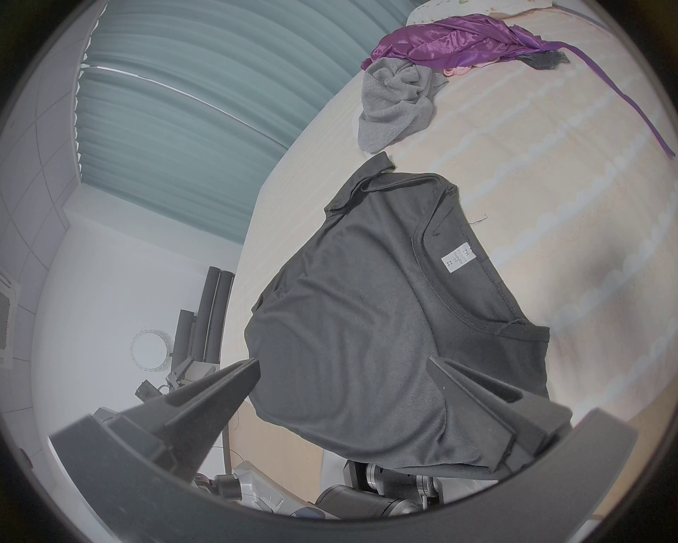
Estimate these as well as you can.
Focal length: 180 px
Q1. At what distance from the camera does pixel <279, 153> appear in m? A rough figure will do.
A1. Roughly 1.4 metres from the viewpoint.

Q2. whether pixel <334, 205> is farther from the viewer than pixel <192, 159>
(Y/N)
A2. N

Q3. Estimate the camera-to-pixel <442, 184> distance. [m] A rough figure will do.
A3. About 0.2 metres from the camera.

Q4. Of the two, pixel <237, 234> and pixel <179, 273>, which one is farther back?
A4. Pixel <237, 234> is more distant.

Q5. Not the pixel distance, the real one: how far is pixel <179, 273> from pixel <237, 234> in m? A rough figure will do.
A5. That's roughly 1.0 metres.

